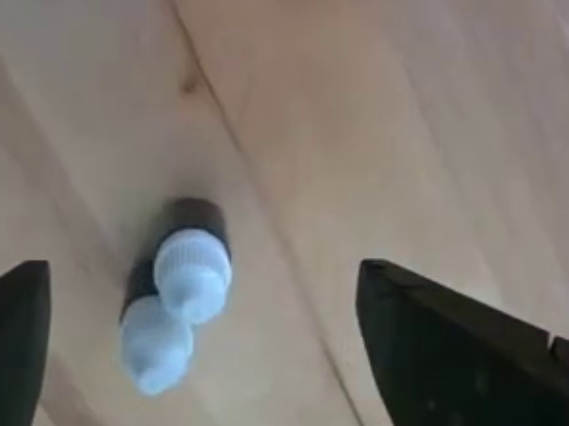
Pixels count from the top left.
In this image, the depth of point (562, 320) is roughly 19.5 centimeters.
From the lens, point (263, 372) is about 18.8 centimeters away.
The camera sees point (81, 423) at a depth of 18.5 centimeters.
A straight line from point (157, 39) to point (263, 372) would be 10.0 centimeters long.
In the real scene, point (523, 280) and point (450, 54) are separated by 6.7 centimeters, point to point.
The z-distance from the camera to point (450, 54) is 16.7 centimeters.
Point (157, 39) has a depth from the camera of 15.4 centimeters.
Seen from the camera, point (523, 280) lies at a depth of 19.0 centimeters.
